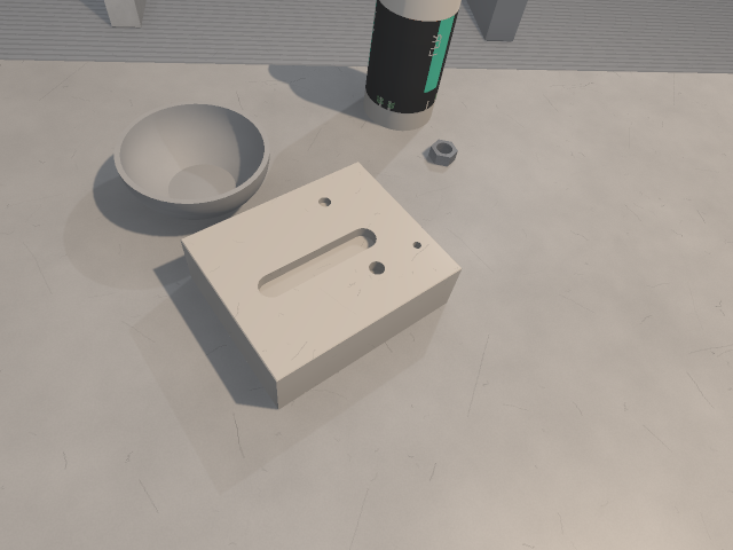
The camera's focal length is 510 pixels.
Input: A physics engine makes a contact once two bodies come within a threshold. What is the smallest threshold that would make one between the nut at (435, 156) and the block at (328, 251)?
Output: 3 inches.
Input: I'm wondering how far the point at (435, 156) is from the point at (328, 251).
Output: 5 inches.
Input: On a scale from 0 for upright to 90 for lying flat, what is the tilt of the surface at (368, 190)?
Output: 90 degrees.
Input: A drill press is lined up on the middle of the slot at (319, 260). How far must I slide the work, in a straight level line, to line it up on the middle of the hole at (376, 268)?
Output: 1 inch.
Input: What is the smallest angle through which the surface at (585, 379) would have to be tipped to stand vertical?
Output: 90 degrees.
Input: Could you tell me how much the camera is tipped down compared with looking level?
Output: 55 degrees.
